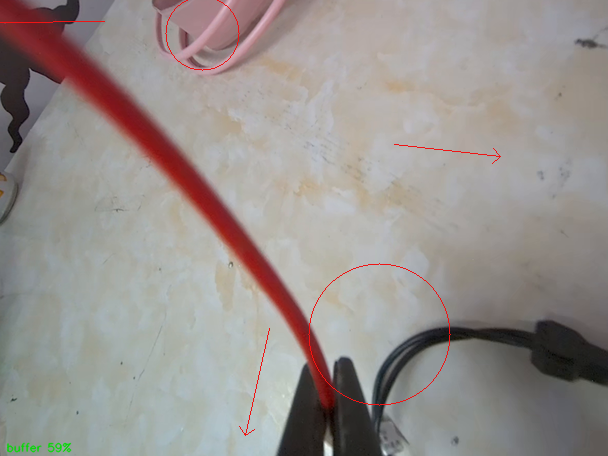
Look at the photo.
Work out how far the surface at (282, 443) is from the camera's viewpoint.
about 0.073 m

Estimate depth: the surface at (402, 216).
about 0.163 m

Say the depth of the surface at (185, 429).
about 0.207 m

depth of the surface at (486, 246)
about 0.140 m

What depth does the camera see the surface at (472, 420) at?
about 0.132 m

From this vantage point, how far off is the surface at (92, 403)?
about 0.257 m

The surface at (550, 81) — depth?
about 0.137 m

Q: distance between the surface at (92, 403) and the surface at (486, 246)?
about 0.263 m

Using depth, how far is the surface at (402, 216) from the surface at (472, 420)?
about 0.078 m

